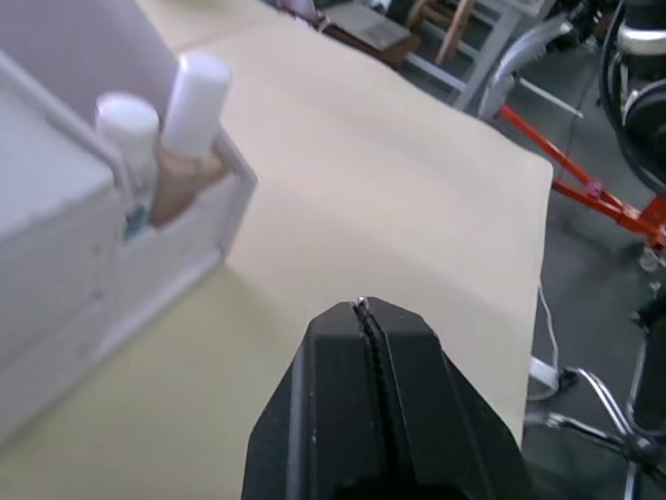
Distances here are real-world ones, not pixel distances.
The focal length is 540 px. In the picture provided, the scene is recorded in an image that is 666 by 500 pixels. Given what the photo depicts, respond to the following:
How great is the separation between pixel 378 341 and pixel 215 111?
20.2cm

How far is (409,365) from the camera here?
69mm

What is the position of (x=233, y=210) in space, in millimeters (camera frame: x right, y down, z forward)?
(-55, -22, 296)

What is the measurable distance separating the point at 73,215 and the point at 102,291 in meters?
0.051

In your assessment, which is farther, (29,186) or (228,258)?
(228,258)

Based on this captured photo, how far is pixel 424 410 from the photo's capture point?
0.063 m

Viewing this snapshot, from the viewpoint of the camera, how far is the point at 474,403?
6.7cm

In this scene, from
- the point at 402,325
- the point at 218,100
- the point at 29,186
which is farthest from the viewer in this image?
the point at 218,100

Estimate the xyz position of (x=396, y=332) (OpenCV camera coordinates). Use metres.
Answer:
(0.009, 0.011, 0.076)

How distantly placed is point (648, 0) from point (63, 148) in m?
0.309

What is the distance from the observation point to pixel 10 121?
0.156 m

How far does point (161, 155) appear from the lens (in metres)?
0.238

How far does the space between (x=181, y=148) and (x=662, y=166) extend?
11.29 inches

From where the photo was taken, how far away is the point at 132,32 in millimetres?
259

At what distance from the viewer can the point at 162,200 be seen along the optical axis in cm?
24.6

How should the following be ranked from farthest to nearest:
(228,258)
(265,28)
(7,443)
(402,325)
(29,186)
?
(265,28) > (228,258) > (7,443) > (29,186) > (402,325)

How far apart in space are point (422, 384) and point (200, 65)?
8.06 inches

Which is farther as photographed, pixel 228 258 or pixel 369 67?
pixel 369 67

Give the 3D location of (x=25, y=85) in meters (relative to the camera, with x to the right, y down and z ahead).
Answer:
(-0.096, -0.051, 0.164)

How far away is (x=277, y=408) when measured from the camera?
2.72 inches

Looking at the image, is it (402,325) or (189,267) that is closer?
(402,325)

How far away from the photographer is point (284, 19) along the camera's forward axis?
0.680 meters
